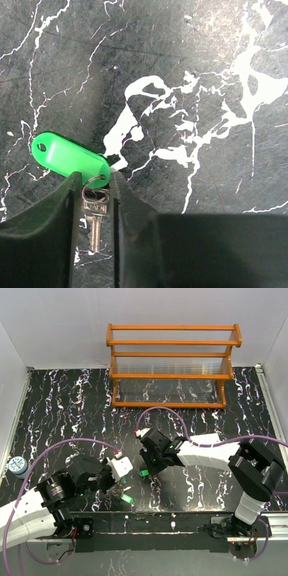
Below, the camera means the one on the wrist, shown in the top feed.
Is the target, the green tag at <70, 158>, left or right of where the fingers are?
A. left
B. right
A
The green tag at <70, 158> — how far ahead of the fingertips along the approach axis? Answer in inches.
0.2 in
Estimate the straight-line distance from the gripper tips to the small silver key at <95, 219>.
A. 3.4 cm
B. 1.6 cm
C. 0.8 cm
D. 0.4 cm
A
